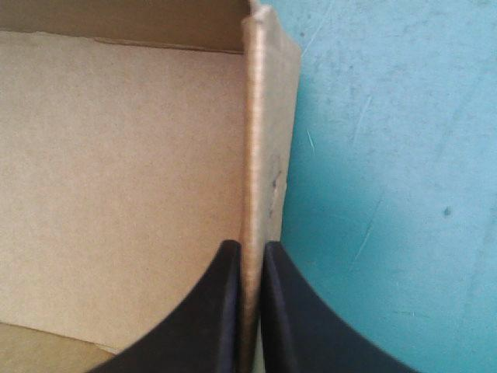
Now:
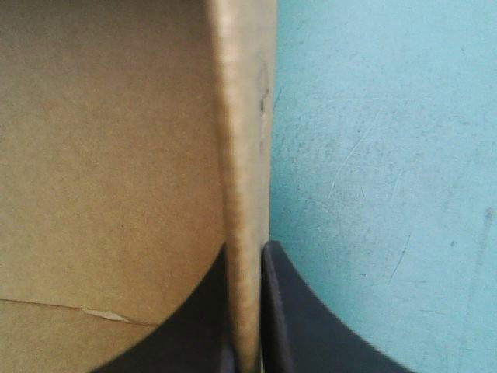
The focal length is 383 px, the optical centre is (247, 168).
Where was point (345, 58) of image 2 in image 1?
out of view
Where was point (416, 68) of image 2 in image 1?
out of view
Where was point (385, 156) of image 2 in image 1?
[343, 71]
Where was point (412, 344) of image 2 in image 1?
hidden
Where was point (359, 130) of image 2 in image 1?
[300, 28]
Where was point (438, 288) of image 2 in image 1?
[419, 280]
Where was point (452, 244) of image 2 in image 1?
[446, 212]
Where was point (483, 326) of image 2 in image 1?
[485, 333]
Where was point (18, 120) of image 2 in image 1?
out of view
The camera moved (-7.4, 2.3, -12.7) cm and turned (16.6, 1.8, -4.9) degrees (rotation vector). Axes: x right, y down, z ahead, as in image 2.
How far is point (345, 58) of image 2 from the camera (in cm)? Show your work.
In image 1: out of view, so can't triangulate
Estimated depth ≈ 35.7 cm
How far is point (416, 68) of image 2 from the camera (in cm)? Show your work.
In image 1: out of view, so can't triangulate
Estimated depth ≈ 34.4 cm
